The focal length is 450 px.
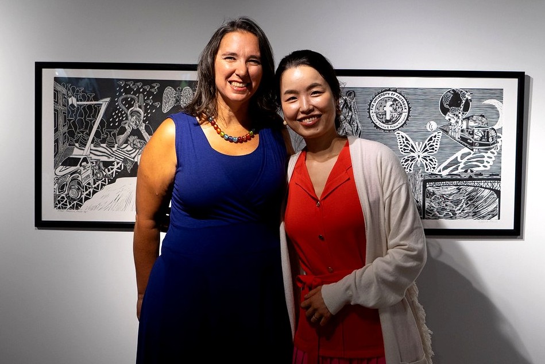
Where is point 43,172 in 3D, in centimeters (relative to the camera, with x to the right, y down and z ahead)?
(-94, -4, 185)

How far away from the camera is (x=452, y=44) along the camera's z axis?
1.81 m

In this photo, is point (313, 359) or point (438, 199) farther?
point (438, 199)

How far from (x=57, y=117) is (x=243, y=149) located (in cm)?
95

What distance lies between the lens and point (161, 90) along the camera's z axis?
1817mm

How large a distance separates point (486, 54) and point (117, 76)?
150 centimetres

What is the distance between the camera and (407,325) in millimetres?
1230

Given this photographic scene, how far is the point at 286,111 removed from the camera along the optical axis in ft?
4.18

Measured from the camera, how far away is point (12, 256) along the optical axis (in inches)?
74.9

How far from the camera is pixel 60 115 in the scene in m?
1.84

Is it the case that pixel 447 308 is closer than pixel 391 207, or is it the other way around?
pixel 391 207

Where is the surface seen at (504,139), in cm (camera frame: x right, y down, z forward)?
(94, -17, 182)

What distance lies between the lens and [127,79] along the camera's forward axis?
181 cm

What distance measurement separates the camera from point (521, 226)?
1856 millimetres

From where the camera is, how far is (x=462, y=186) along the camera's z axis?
1837 millimetres

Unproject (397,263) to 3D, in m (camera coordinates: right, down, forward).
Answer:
(0.33, 0.21, 1.18)

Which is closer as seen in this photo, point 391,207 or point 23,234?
point 391,207

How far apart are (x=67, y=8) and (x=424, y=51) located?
4.80 feet

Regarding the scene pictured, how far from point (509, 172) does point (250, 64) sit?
1.19 m

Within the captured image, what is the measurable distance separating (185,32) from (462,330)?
5.51 feet

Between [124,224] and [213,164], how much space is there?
2.43ft
